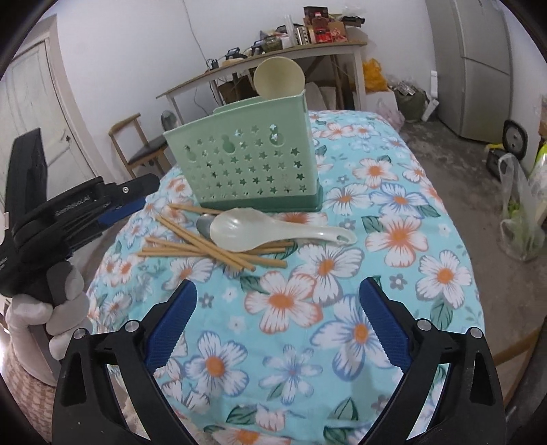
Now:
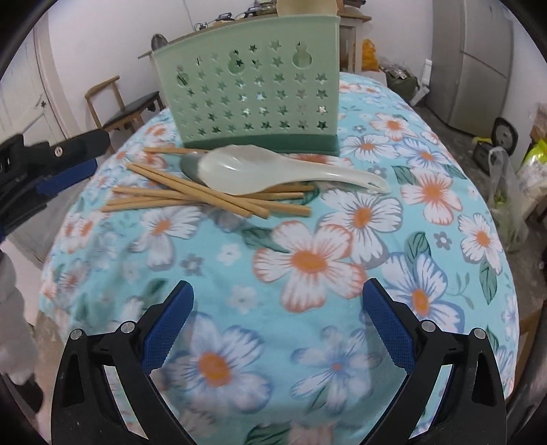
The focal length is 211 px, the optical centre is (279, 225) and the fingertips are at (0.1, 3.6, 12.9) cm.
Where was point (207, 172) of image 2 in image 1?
[215, 233]
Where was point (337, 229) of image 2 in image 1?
[304, 277]
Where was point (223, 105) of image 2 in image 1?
[225, 176]
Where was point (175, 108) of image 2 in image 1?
[188, 177]
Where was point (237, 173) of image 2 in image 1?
[238, 233]
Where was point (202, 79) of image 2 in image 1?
[206, 156]
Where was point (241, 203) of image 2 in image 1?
[237, 259]
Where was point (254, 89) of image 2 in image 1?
[245, 164]
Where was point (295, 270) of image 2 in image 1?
[271, 306]
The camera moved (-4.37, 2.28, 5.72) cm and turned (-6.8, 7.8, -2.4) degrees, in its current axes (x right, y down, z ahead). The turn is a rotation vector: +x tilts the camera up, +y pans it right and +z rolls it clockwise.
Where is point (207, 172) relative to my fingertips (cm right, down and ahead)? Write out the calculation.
Match in image 1: (215, 233)
Lens distortion: too large to triangulate
Depth by eye: about 16.6 cm
Right of the camera: about -6.0 cm
Down from the camera: about -4.4 cm
Offset = (right, down, depth) - fingertips = (-6.0, -4.4, 16.6) - (0.1, 3.6, 12.9) = (-6.1, -8.0, 3.7) cm
If I closed now, would that point be between the fingertips? no
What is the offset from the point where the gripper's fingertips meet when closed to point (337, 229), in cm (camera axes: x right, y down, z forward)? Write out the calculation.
Match in image 1: (304, 277)
Lens distortion: small
Without the rotation = (304, 277) rotated by (6.8, -7.8, 2.4) degrees = (273, 251)
Disparity in x = 273 - 337 = -64 px
Pixels from centre = 273 - 279 = -6 px
Depth = (focal length * move right - pixels from centre * move ahead) / disparity = (211 * (-4.37) - (-6) * 5.72) / (-64) = (-922.07 - (-34.32)) / (-64) = -887.75 / (-64) = 13.9 cm
Right of the camera = (x - centre x) * depth / focal length = (337 - 279) * 13.9 / 211 = 3.8 cm
Down from the camera = (y - centre y) * depth / focal length = (229 - 225) * 13.9 / 211 = 0.3 cm
Offset = (right, down, depth) - fingertips = (3.8, 0.3, 13.9) - (0.1, 3.6, 12.9) = (3.7, -3.3, 1.0) cm
If I closed now, would that point be between the fingertips? no
